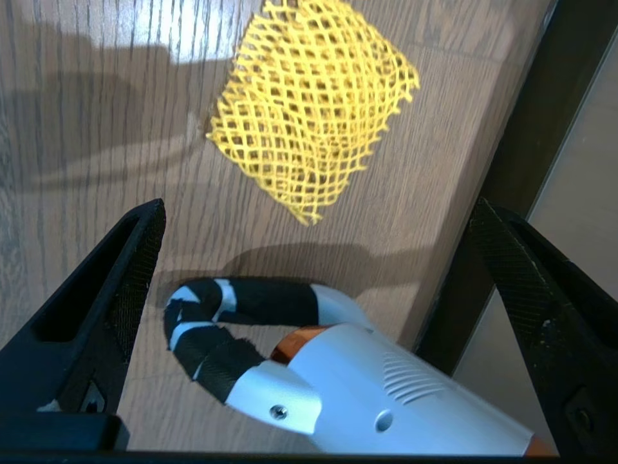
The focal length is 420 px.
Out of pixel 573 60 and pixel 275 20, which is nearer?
pixel 275 20

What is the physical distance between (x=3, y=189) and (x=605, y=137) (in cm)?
43.1

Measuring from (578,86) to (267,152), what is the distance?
10.33 inches

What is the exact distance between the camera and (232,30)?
0.256 metres

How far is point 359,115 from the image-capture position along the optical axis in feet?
1.036

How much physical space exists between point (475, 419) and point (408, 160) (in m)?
0.218

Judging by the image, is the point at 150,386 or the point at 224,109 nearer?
the point at 224,109

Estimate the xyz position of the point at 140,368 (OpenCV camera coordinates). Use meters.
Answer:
(-0.145, 0.116, 0.342)

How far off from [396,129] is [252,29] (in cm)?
14.4

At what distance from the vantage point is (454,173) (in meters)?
0.397

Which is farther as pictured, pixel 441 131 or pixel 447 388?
pixel 441 131

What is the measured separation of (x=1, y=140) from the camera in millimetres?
227

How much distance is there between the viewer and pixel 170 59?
0.813 feet

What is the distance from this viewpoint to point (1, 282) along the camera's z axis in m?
0.262

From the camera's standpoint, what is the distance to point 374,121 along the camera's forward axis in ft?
1.073

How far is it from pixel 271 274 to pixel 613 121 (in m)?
0.297

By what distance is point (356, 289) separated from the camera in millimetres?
413

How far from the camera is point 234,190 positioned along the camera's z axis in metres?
0.306

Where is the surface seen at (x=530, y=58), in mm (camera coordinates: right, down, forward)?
(196, -154, 373)

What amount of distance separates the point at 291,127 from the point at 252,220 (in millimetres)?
78

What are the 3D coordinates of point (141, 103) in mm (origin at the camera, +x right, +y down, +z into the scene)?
(-105, -80, 251)

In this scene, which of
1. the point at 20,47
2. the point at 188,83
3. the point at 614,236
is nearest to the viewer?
the point at 20,47

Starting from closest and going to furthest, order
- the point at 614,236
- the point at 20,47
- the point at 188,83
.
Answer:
the point at 20,47, the point at 188,83, the point at 614,236
